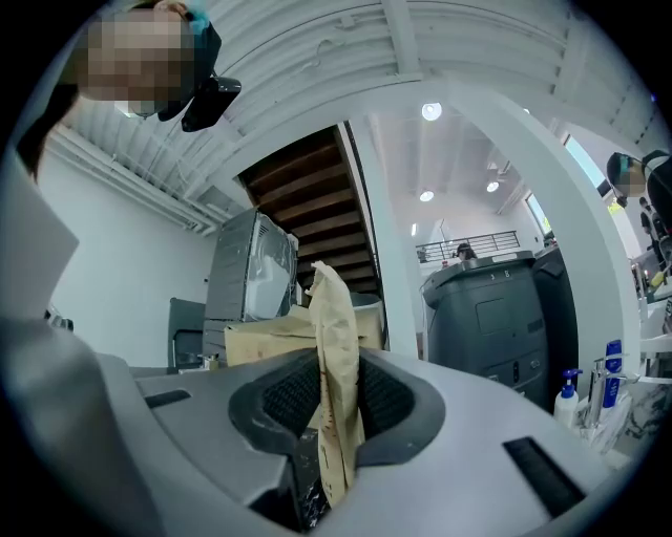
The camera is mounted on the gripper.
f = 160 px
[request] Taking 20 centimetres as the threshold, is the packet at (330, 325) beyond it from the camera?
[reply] No
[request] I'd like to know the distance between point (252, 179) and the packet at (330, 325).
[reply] 216 centimetres
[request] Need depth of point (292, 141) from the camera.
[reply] 120 centimetres
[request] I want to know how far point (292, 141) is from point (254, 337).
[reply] 160 centimetres
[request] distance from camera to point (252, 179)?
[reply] 163 centimetres
